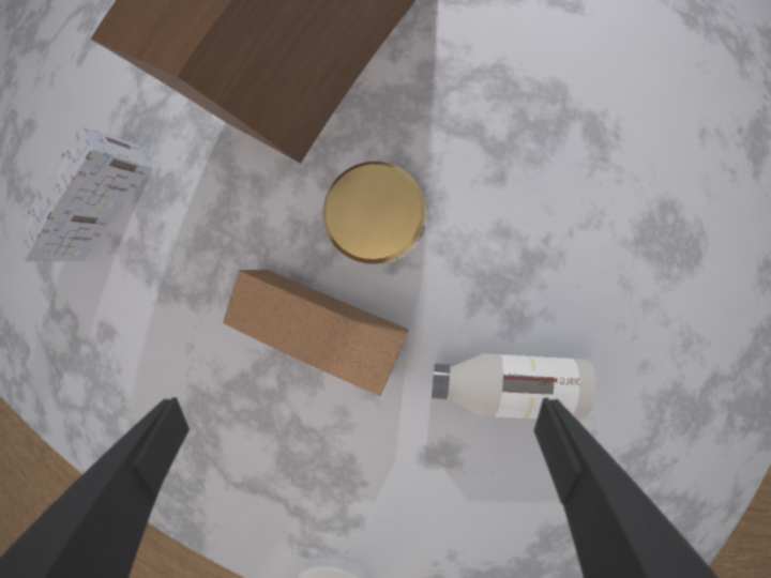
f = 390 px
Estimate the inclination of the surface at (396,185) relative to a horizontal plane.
0 deg
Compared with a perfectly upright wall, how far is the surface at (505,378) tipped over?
60 deg
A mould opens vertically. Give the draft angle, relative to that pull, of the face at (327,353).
90 deg
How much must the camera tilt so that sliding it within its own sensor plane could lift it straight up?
82 deg
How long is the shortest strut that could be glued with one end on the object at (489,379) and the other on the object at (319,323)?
3 cm
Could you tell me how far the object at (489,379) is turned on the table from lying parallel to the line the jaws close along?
5 deg
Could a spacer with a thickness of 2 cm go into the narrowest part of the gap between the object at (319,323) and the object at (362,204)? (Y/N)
Y
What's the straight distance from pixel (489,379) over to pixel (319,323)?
14 cm
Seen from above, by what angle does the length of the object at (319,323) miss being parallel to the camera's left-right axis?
22 deg
